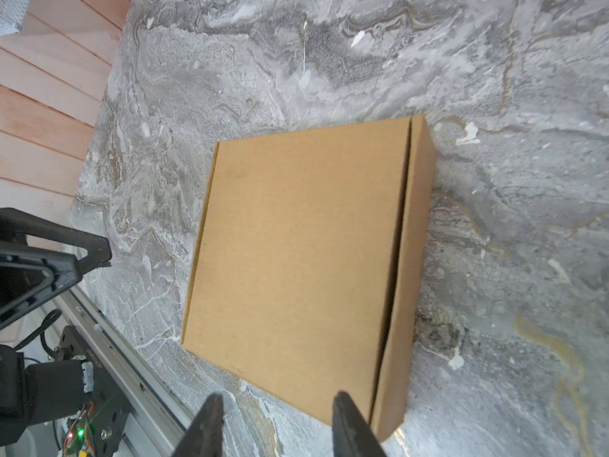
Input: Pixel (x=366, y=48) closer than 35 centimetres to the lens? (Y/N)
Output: Y
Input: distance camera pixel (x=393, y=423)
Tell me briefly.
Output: Maybe 16.4 centimetres.
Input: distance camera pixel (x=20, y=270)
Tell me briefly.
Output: Maybe 17.9 centimetres.
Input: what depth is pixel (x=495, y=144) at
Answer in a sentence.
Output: The depth is 18.7 centimetres.
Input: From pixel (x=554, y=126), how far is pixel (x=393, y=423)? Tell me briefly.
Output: Around 16.9 centimetres, point to point.
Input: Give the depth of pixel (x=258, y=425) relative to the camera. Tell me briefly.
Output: About 23.2 centimetres from the camera.
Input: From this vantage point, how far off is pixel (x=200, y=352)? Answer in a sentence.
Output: It's about 20.7 centimetres away.
